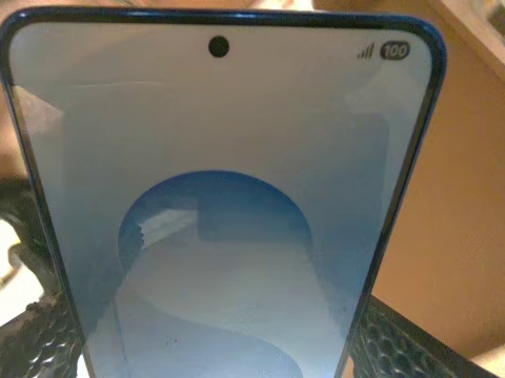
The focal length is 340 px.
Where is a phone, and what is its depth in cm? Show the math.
Pixel: (220, 126)
Edge pixels: (35, 191), (401, 198)
Apparent span = √((401 - 35)² + (198 - 191)²) = 366 px
True span ≈ 7.5 cm
Depth = focal length · true span / apparent span = 340 · 7.5 / 366 = 7.0 cm
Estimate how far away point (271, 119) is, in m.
0.063
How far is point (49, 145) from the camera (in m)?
0.064
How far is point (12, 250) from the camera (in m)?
0.516
